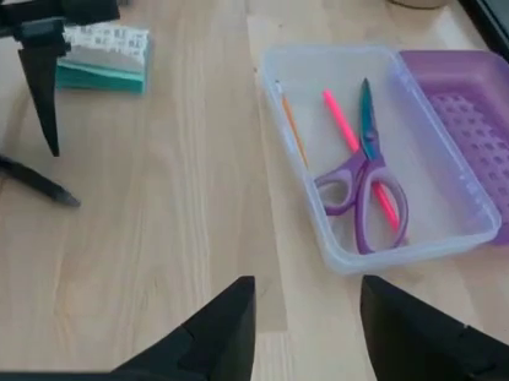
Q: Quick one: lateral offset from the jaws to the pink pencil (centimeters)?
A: right 5.8cm
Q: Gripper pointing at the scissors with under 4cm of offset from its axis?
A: no
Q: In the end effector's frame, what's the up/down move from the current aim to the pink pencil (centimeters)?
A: up 0.3cm
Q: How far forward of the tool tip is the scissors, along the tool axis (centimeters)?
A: 20.9cm
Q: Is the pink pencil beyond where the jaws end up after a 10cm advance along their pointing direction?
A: yes
